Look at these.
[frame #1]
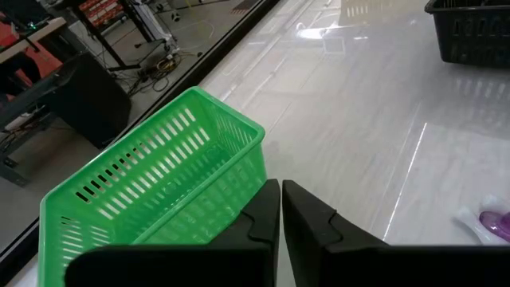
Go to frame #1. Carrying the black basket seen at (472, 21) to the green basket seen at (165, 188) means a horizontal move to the left in the frame.
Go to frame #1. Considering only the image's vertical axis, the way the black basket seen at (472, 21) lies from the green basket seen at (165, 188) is up.
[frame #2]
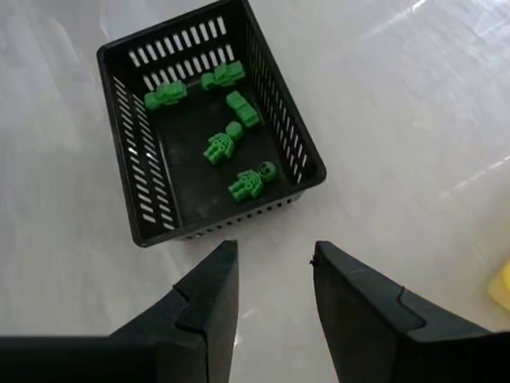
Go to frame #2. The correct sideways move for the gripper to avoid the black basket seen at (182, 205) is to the right.
